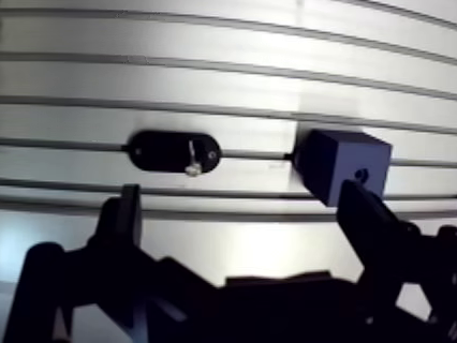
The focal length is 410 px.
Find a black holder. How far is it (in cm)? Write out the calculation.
Pixel: (157, 150)
Endpoints: (122, 148), (222, 156)
Apparent span = √((222 - 122)² + (156 - 148)²) = 100 px
Real span ≈ 11.4 cm
Distance = focal length · real span / apparent span = 410 · 11.4 / 100 = 46.7 cm
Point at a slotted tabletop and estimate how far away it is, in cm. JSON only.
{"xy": [146, 38], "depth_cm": 44.0}
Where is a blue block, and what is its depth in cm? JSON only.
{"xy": [342, 166], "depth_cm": 41.7}
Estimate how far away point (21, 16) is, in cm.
42.4
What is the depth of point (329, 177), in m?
0.427
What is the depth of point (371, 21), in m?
0.451
